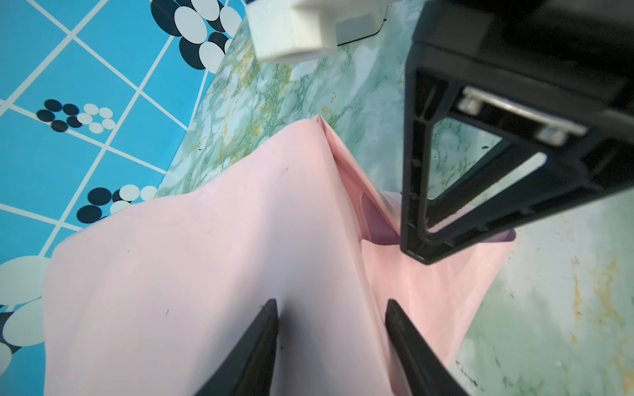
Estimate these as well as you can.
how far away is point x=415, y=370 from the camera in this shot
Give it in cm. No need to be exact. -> The camera is 6 centimeters from point x=415, y=370.
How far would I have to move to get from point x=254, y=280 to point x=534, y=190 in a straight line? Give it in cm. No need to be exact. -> Close to 12 centimeters.
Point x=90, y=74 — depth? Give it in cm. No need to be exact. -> Around 31 centimeters.
